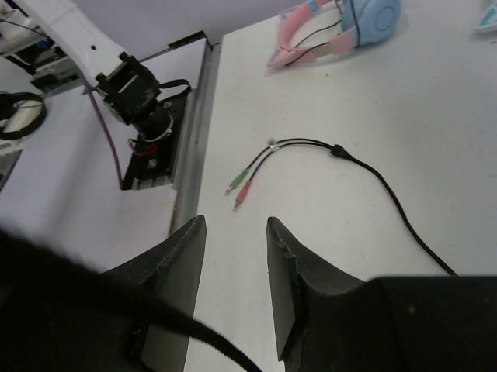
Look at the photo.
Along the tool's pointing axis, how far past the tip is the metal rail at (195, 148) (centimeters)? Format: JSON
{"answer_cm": 30.9}
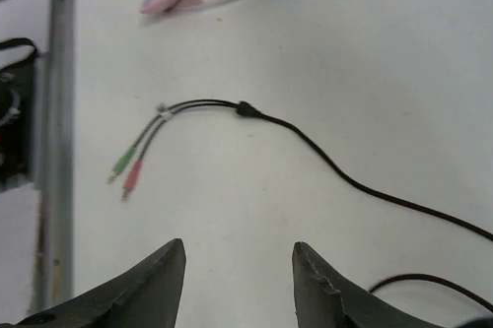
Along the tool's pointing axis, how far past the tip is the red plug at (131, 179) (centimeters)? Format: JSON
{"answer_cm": 19.5}
